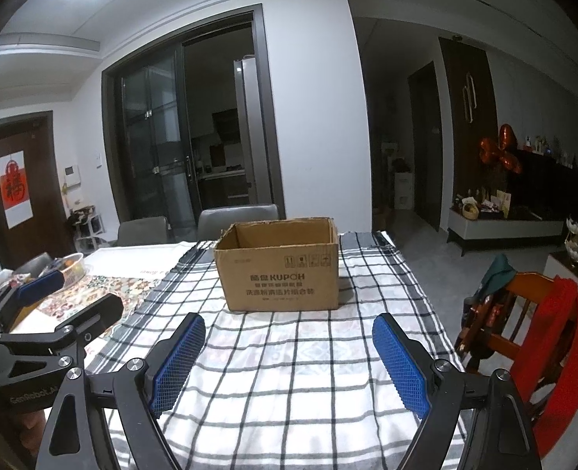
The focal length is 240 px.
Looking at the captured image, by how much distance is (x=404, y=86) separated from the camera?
2.88 m

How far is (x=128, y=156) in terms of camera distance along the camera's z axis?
175.2 cm

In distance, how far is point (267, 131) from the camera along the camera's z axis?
4.851ft

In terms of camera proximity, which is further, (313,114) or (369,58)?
(369,58)

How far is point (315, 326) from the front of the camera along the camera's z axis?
43.2 cm

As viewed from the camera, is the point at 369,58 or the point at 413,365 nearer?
the point at 413,365

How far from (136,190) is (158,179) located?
0.998 feet

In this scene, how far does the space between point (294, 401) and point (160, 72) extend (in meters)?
2.26

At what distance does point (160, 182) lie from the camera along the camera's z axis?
5.948 ft

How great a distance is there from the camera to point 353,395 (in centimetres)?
27.7

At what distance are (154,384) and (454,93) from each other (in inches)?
111.75

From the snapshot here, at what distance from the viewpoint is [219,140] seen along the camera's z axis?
3.79 m

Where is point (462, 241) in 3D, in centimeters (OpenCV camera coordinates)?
(182.5, 4.6, 205.4)

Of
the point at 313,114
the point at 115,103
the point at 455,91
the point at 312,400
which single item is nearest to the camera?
the point at 312,400

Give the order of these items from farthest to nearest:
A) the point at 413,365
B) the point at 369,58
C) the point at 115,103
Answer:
the point at 369,58 > the point at 115,103 > the point at 413,365

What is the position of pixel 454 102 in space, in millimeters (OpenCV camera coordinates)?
(1681, -1377, 1753)

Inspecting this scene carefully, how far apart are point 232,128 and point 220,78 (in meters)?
0.91

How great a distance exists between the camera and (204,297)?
562mm

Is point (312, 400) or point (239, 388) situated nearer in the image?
point (312, 400)

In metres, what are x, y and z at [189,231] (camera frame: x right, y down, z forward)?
(-0.853, -0.040, 1.953)

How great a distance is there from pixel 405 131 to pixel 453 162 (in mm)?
1424

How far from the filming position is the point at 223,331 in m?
0.44

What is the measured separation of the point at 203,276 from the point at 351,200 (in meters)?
1.18
